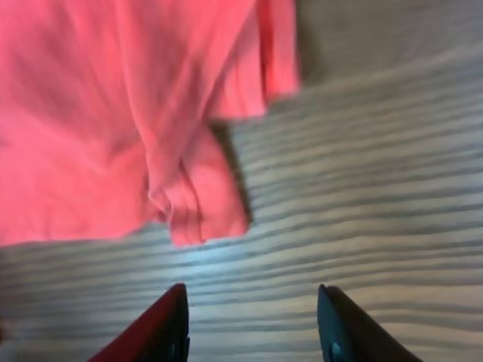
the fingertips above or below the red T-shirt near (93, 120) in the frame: below
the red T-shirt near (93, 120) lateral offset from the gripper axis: left: 3.0 in
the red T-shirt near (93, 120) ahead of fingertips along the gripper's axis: 2.8 in
